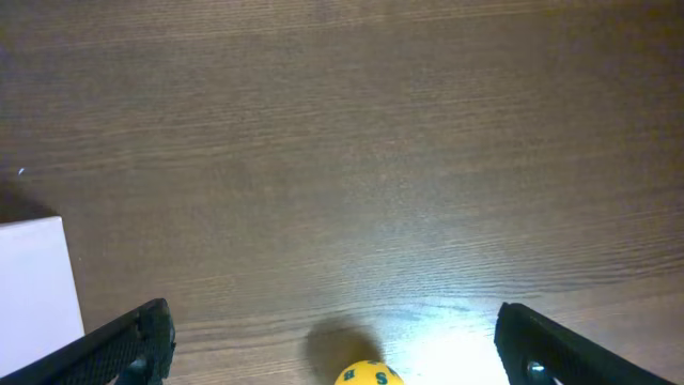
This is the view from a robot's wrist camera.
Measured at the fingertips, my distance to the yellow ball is 0.226 m.
